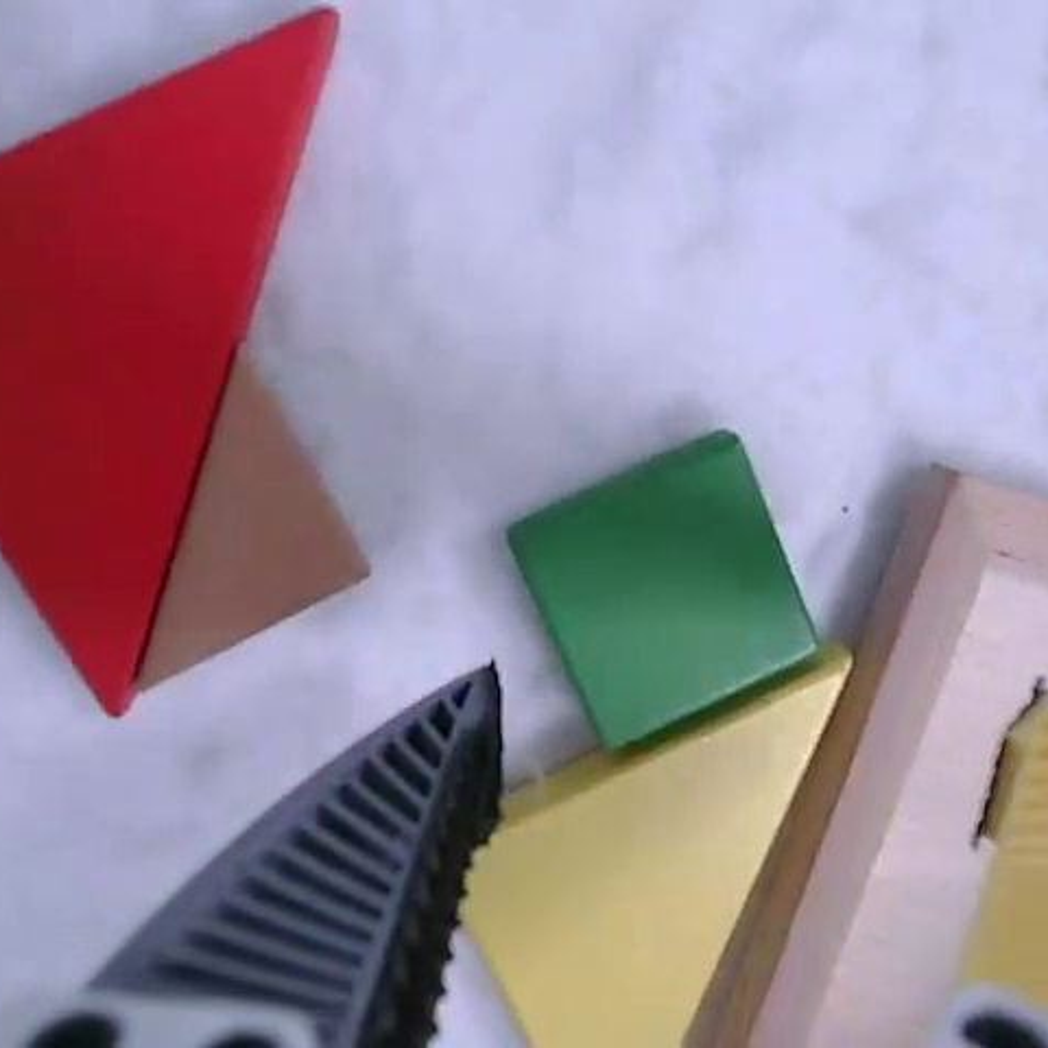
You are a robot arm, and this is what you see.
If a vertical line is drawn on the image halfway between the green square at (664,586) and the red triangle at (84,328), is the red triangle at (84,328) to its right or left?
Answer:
Left
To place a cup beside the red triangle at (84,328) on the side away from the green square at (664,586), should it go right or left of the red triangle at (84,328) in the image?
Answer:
Left
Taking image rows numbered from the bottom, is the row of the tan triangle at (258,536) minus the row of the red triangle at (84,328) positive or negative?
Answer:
Negative
